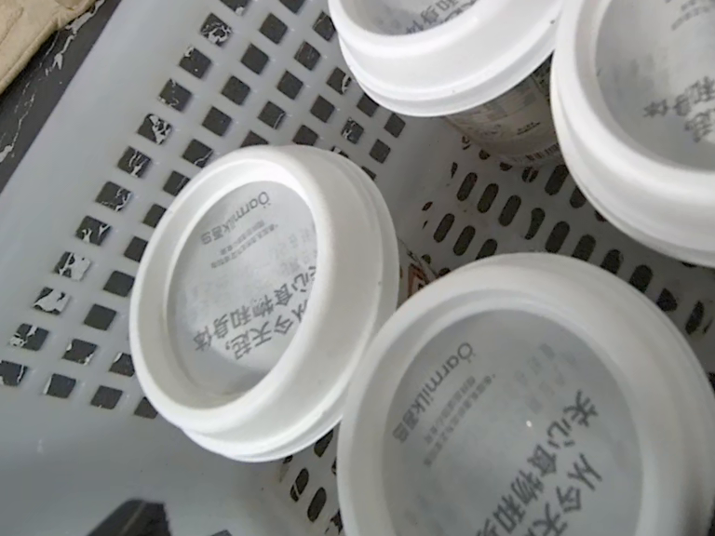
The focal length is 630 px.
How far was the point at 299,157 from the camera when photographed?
0.505ft

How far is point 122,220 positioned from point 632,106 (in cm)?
14.1

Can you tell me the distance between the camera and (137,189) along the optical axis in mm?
187

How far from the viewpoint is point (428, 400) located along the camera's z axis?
0.417 feet

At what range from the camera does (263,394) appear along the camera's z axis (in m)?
0.14

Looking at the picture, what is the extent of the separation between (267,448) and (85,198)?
0.08m

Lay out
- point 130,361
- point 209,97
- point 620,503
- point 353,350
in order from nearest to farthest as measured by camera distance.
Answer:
point 620,503 → point 353,350 → point 209,97 → point 130,361

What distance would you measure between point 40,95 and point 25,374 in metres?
0.27

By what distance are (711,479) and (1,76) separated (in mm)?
452

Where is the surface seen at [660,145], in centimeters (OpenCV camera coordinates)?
(5.9, -2.2, 11.3)

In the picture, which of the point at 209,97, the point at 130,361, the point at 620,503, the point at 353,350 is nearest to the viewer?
the point at 620,503

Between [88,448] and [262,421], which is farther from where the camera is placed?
[88,448]

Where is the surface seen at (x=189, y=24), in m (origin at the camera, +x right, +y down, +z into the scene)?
(-0.046, -0.064, 0.176)

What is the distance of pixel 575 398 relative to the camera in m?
0.11

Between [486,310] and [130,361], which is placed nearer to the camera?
[486,310]

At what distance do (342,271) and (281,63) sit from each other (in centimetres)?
8.1

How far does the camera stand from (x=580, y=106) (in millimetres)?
118

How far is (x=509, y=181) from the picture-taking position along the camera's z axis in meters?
0.21

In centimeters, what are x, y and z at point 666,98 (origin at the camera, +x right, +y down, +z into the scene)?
(6.2, -3.1, 11.5)

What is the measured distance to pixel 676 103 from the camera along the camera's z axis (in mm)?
114

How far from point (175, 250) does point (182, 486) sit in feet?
0.29

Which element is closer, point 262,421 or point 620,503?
point 620,503

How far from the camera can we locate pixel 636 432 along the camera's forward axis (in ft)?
0.34
